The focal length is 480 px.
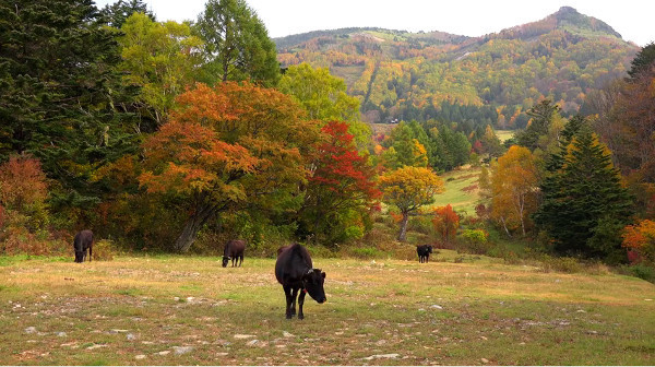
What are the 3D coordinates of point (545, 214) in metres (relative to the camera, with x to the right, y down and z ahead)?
(24.31, 3.47, 53.09)

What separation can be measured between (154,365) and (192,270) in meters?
14.1

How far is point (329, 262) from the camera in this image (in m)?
29.8

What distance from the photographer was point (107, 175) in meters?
33.1

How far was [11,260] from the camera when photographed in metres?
20.9

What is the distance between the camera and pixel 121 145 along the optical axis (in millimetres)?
31344

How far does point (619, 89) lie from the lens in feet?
248

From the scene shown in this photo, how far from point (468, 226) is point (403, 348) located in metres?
66.4

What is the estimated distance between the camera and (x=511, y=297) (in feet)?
52.3

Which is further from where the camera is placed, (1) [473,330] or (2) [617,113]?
(2) [617,113]

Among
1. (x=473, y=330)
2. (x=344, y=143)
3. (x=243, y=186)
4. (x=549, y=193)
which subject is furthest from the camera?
(x=549, y=193)

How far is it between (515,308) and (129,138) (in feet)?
91.8

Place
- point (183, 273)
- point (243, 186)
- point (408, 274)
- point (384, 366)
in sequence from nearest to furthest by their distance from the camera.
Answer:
point (384, 366) < point (183, 273) < point (408, 274) < point (243, 186)

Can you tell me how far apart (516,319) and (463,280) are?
379 inches

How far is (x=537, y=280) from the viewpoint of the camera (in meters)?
22.5

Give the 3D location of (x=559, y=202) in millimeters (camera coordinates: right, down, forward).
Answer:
(24505, 2018, 50250)

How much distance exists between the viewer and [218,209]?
109ft

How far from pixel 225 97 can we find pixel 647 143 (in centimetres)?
4846

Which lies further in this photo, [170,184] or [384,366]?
[170,184]

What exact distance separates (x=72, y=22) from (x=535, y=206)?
59.9 meters

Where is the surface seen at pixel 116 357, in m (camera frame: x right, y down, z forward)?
(-3.20, 2.64, 7.20)

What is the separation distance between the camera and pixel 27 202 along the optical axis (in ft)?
86.8
